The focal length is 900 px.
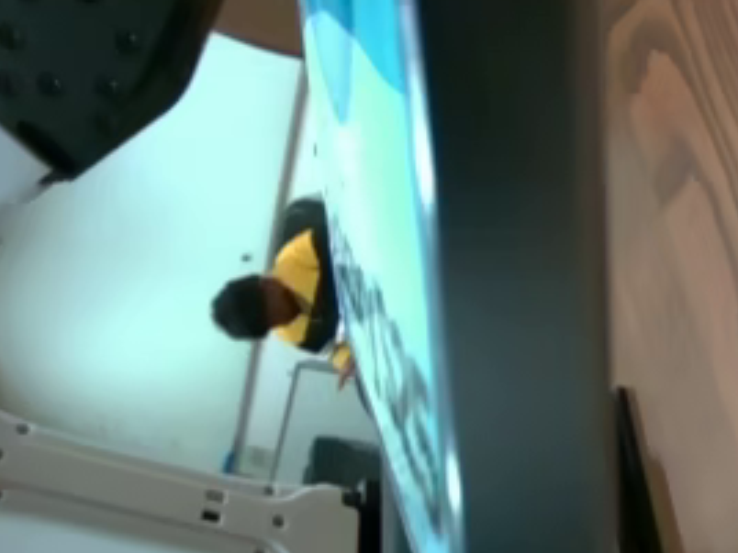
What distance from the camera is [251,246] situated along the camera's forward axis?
282.3cm

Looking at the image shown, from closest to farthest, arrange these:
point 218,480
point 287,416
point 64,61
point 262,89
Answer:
1. point 64,61
2. point 218,480
3. point 262,89
4. point 287,416

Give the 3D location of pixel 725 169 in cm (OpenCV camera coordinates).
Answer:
(18.6, -5.6, 45.8)

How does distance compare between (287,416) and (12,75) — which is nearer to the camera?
(12,75)

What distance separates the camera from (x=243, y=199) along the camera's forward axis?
271.1 cm

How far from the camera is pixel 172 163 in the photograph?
2657mm

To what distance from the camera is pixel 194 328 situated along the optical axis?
10.053 feet

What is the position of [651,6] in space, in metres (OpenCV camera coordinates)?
(0.192, -0.183, 0.605)

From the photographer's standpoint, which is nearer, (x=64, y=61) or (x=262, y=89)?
(x=64, y=61)

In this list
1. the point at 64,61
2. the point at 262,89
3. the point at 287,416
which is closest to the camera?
the point at 64,61

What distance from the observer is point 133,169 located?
8.808 ft

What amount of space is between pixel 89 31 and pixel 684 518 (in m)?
0.356

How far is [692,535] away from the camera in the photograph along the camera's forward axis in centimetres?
42.1

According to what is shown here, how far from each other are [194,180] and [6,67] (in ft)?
8.223

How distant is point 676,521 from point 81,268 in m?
2.725

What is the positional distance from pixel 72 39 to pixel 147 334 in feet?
9.699

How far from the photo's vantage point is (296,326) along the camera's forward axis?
268.4cm

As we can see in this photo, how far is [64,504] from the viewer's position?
36.6 centimetres

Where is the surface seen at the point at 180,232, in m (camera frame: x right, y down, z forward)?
(-0.578, -0.133, 2.809)

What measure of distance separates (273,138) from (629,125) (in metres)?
2.030

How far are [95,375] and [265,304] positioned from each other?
36.92 inches

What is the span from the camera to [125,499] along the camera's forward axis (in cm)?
37.7
